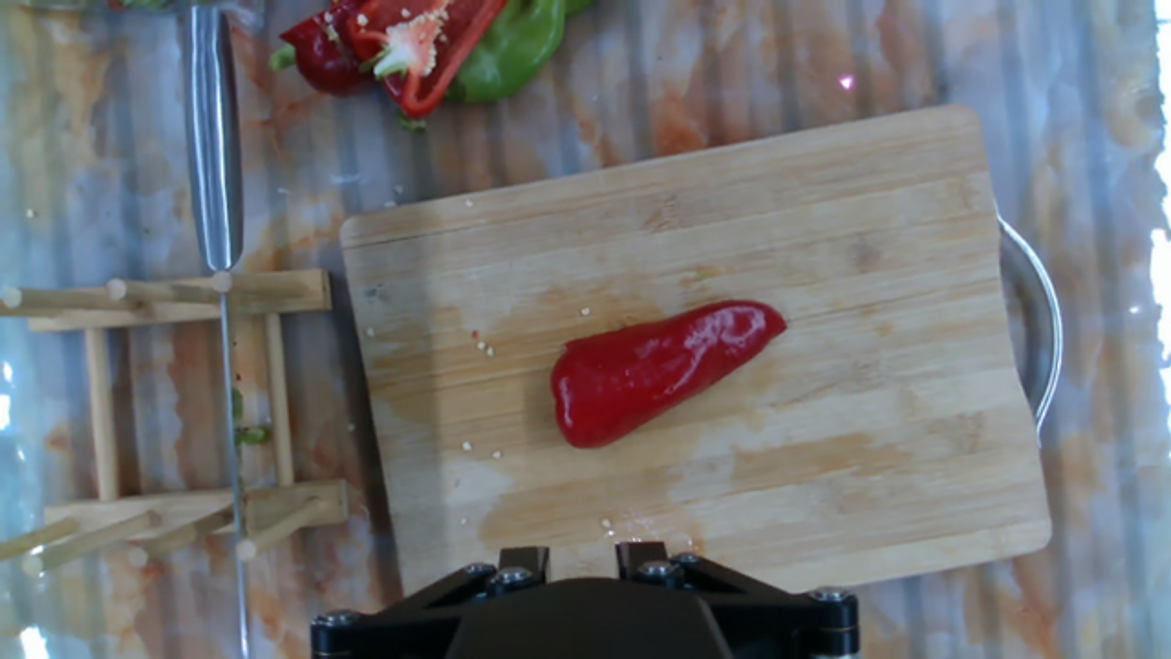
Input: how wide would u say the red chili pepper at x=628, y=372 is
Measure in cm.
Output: 4cm.
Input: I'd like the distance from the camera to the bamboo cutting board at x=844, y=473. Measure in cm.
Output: 43cm.
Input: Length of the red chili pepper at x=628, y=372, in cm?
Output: 11cm.
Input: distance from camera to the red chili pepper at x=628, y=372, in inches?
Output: 16in.
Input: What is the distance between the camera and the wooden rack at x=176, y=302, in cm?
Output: 40cm.
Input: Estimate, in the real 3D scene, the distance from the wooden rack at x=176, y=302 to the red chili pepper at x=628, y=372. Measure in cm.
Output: 22cm.
